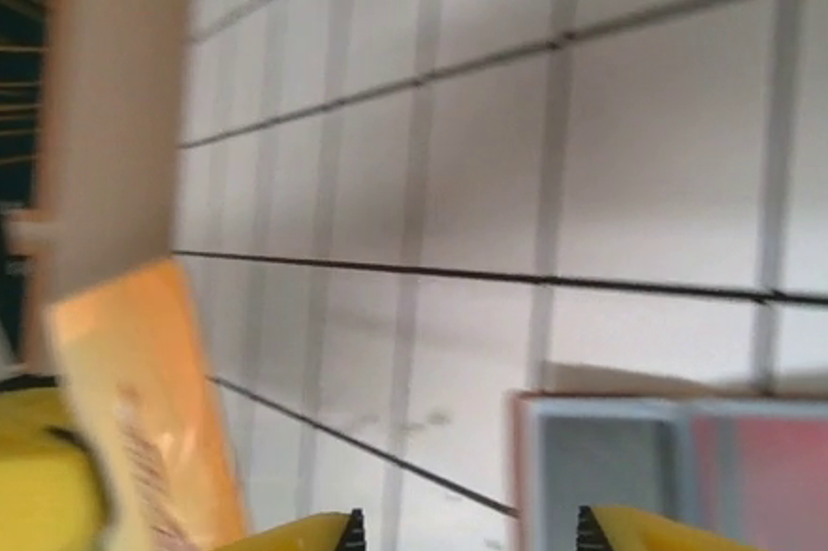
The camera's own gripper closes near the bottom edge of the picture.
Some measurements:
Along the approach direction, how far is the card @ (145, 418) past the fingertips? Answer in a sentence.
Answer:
I'd say 4 cm.
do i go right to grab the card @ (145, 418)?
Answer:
no
